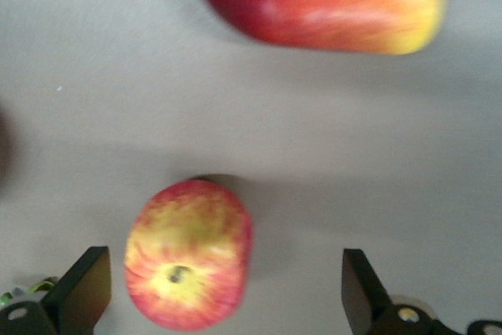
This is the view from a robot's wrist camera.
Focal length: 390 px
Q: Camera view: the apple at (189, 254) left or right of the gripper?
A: left
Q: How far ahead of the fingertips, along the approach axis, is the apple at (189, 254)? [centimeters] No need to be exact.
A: 3 cm
